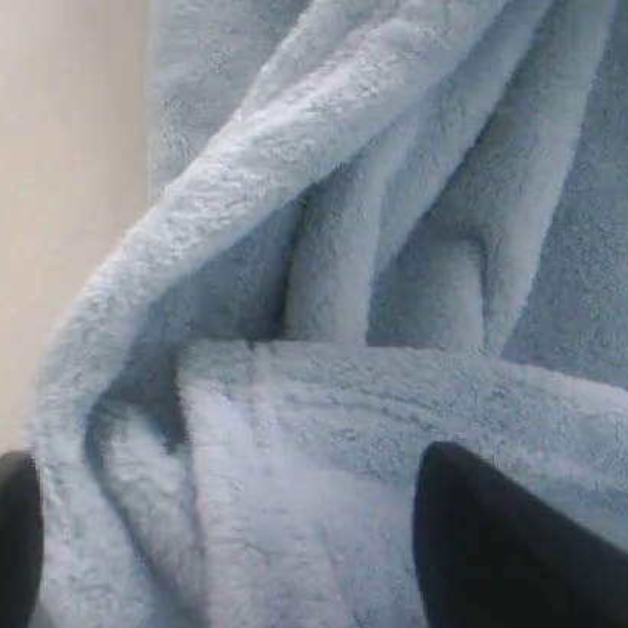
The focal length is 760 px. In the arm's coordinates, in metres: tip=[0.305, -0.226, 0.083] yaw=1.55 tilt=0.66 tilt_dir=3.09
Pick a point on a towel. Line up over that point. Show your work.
Towel: pixel (433, 222)
Going straight down, the gripper lands at: (226, 552)
Error right in the image ~ 0.052 m
Error up in the image ~ 0.081 m
Image right, in the arm's axes = (cos(yaw), sin(yaw)) = (cos(1.55), sin(1.55)) = (0.021, 1.000)
Image up, in the arm's axes = (-sin(yaw), cos(yaw)) = (-1.000, 0.021)
Move = error right * image right + error up * image up = 0.052 * (0.021, 1.000) + 0.081 * (-1.000, 0.021) = (-0.080, 0.054) m
Target = tip + move = (0.305, -0.226) + (-0.080, 0.054) = (0.225, -0.172) m
Length of the move = sqrt((-0.080)**2 + 0.054**2) = 0.097 m
Lined up already (within 0.02 m)? 0.097 >= 0.02, so no
